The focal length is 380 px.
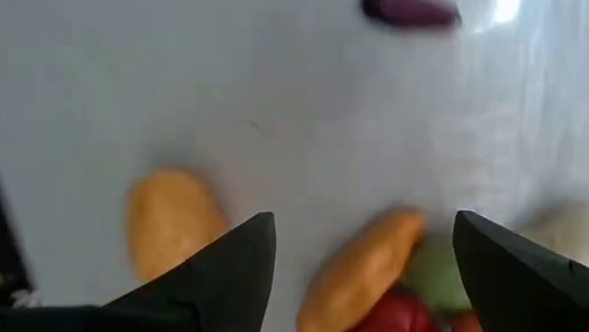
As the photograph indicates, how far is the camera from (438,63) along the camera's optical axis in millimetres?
225

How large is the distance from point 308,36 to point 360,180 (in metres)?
0.101

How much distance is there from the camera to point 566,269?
0.065 metres

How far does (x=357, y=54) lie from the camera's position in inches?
9.30

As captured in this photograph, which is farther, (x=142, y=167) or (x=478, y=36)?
(x=142, y=167)

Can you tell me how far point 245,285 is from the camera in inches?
3.16

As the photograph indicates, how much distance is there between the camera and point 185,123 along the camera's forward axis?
28.2 centimetres

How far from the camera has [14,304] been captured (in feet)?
1.203

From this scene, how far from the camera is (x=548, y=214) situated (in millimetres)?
235

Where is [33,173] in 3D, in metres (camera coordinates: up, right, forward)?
(-0.006, -0.216, 0.331)

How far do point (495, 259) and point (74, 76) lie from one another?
311 millimetres

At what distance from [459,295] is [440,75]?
5.43 inches

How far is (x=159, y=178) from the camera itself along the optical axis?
0.254 m

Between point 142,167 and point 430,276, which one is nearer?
point 430,276

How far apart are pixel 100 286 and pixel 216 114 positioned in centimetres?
20.4

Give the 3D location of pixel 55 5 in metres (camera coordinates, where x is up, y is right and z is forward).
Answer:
(0.114, -0.168, 0.281)

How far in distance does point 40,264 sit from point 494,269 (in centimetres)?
40.0

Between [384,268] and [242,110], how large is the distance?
0.471ft

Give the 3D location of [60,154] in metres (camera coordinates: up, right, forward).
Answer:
(0.009, -0.187, 0.319)

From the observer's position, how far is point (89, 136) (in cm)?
30.6

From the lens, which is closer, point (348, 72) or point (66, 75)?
point (348, 72)
